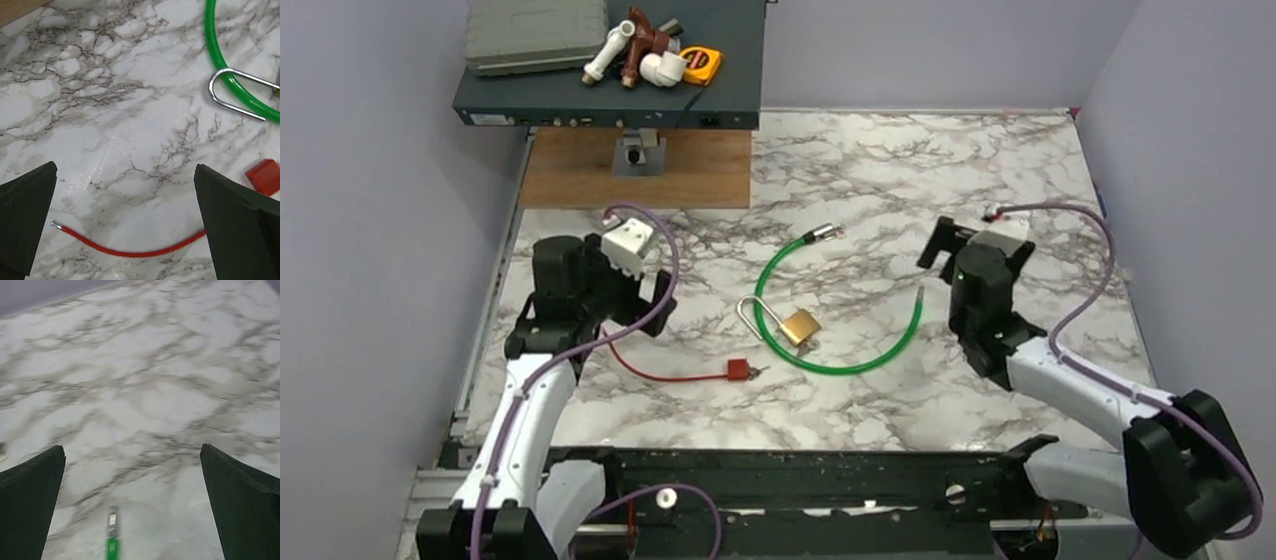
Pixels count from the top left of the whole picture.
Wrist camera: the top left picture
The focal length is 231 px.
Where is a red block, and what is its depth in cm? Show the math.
Position in the image: (266, 176)
Edges: (258, 164), (276, 191)
Size in pixels = sqrt((276 - 258)**2 + (191 - 164)**2) = 32 px
Actual size ~ 3.4 cm
Distance = focal length * actual size / size in pixels = 231 * 3.4 / 32 = 24.5 cm
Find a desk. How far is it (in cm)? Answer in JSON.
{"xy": [92, 115], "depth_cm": 27.8}
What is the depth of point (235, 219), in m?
0.091
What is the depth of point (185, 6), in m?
0.297
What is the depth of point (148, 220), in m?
0.262
